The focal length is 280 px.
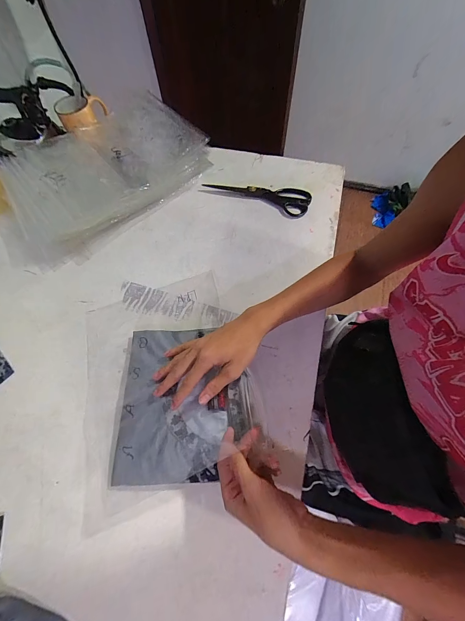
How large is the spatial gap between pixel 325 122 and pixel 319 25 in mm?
394

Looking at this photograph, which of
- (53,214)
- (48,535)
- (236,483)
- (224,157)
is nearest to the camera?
(236,483)

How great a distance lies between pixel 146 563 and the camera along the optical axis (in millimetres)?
357

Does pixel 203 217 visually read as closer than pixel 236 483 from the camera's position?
No

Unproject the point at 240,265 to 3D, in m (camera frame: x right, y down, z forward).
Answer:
(0.016, -0.090, 0.555)

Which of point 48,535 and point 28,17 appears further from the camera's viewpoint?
point 28,17

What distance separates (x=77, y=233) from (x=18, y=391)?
1.016ft

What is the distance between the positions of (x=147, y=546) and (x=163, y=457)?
10.8 cm

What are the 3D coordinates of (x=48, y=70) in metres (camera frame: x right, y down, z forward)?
(-0.451, -0.589, 0.676)

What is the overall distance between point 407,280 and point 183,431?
35.8 cm

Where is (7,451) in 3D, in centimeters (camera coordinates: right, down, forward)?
(-34.4, 21.5, 42.2)

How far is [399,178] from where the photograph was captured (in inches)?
60.34

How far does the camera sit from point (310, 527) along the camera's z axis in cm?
28.6

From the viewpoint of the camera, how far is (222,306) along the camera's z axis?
51.4 centimetres

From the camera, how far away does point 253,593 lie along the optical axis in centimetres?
33.9

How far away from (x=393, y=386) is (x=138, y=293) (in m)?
0.455

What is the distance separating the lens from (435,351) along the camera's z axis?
0.300 m

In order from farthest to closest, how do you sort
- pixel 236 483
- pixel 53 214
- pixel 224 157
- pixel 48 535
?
pixel 224 157 > pixel 53 214 > pixel 48 535 > pixel 236 483

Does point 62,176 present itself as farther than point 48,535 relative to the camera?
Yes

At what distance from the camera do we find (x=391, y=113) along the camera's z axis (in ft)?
4.350

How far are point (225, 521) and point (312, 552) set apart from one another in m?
0.145

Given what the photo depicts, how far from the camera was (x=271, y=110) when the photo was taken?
117.7 cm

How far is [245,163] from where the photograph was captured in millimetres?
669
